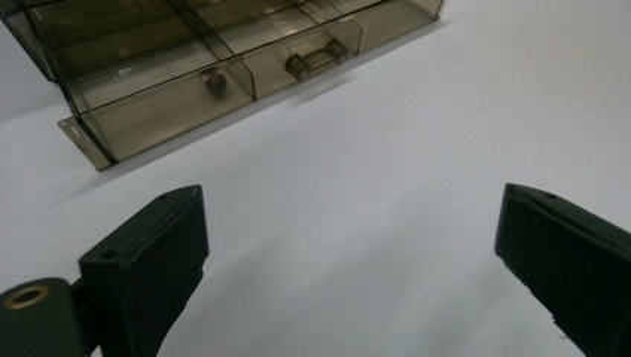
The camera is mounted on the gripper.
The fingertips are 0.023 m off the table.
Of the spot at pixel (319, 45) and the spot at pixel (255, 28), the spot at pixel (255, 28) is lower.
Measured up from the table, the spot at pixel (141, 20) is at 0.016 m.
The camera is 0.120 m above the table.
